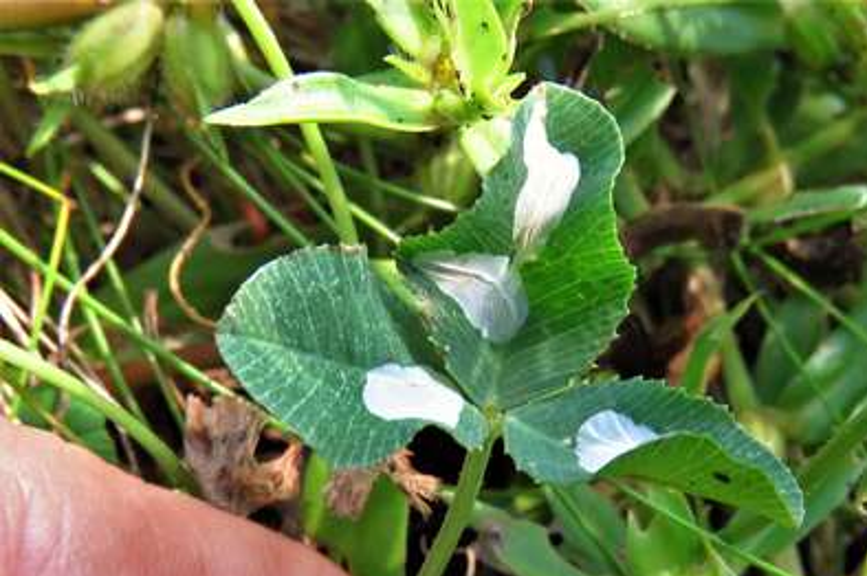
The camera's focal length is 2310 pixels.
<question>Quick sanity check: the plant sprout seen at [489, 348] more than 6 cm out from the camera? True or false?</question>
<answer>true</answer>
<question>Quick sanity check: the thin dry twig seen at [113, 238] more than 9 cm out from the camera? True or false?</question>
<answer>true</answer>
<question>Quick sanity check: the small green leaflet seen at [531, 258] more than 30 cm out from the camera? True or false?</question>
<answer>false</answer>
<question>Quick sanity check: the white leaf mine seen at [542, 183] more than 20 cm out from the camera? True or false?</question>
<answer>false</answer>
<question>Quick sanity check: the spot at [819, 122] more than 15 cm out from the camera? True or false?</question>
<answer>true</answer>
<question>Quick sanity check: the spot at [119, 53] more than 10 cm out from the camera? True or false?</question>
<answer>true</answer>
